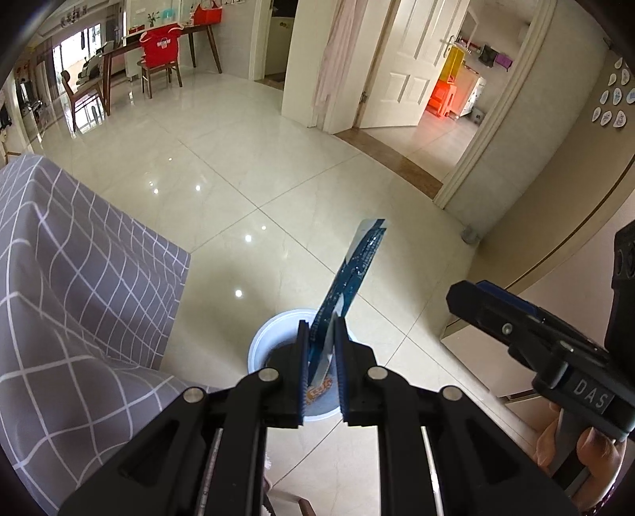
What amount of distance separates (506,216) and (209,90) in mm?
2615

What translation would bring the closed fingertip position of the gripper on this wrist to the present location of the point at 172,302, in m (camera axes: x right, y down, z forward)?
(-0.266, 0.034, 0.251)

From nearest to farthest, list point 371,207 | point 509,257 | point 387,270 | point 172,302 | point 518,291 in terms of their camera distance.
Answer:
point 172,302 < point 518,291 < point 509,257 < point 387,270 < point 371,207

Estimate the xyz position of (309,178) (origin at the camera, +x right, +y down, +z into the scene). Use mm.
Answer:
(-48, -434, 1179)

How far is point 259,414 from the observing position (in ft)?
0.199

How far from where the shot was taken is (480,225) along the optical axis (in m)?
1.155

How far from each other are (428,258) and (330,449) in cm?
87.7

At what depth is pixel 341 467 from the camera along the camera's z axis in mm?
555

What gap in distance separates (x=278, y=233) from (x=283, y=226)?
0.044 m

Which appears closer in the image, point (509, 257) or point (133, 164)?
point (509, 257)

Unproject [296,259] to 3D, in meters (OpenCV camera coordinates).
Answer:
(-0.084, -0.018, 0.912)

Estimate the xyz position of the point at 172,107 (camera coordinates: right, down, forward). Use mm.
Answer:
(-1278, -1365, 1502)

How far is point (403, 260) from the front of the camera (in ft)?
3.304

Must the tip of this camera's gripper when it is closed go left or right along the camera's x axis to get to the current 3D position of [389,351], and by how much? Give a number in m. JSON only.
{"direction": "right", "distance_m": 0.244}

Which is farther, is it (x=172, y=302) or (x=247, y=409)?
(x=172, y=302)

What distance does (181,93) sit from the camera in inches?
66.63

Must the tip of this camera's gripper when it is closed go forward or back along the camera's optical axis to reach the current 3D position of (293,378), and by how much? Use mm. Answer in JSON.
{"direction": "back", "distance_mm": 50}

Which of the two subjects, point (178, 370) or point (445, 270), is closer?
point (178, 370)

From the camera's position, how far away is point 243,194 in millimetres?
1043

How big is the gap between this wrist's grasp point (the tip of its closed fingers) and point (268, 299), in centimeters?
70.4

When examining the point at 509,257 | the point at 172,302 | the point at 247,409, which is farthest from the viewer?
the point at 509,257

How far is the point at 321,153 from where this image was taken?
52.32 inches

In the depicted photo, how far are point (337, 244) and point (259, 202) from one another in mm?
391

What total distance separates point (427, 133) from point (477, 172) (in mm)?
1219

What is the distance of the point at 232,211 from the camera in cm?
97.9

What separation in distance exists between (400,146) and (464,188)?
2.311 ft

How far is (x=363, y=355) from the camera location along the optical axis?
92 mm
